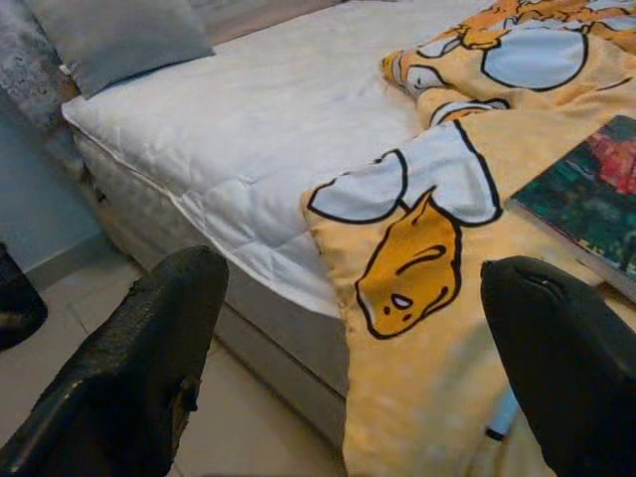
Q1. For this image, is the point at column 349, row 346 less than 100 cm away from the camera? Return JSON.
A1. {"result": true}

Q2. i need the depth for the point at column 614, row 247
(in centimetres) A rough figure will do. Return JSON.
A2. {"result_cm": 31}

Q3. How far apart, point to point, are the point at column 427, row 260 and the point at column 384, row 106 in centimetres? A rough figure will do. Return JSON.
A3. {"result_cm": 40}

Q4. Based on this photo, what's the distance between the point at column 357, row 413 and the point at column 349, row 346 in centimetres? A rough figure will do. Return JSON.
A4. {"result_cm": 8}

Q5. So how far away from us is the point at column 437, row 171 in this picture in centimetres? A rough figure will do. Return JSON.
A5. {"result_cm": 41}

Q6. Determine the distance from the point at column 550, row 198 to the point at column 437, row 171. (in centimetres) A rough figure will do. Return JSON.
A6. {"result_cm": 11}

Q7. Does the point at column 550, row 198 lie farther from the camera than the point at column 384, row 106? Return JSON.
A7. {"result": false}

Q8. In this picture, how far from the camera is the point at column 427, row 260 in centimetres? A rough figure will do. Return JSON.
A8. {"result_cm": 35}

